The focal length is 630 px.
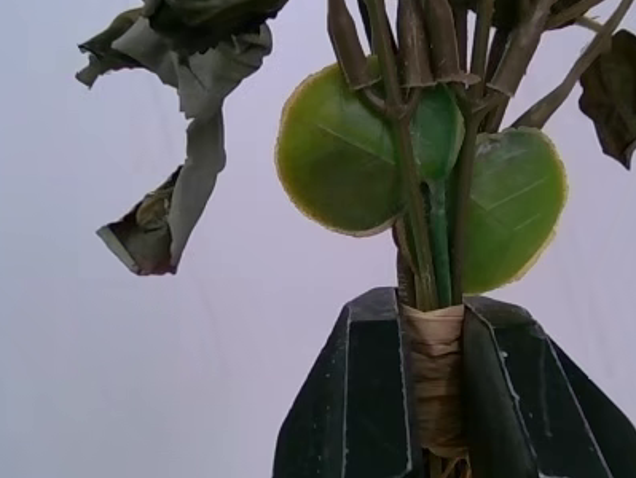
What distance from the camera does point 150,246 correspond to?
0.376 ft

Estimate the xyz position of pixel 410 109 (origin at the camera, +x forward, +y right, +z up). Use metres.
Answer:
(0.093, 0.014, 0.019)

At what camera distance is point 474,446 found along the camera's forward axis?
0.081 meters

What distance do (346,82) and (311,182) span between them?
0.016 metres

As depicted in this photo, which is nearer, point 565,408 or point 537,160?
point 565,408

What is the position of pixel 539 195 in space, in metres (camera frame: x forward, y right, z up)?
(0.101, 0.037, 0.007)

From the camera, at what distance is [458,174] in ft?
0.315

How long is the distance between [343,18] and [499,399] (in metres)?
0.061

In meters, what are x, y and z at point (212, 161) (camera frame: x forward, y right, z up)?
(0.107, -0.017, 0.013)

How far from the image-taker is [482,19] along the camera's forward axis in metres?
0.092

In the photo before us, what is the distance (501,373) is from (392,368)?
13mm

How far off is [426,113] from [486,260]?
0.026 m

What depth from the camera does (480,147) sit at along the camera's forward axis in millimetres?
98

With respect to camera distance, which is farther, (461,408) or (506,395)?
(461,408)

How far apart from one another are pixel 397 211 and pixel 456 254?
11 mm

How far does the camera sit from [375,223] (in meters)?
0.098

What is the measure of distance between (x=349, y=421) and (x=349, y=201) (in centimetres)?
4.1

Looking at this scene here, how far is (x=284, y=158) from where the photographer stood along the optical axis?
3.98 inches

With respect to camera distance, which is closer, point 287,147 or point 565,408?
point 565,408

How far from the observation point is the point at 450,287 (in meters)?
0.096

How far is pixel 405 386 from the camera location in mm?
70
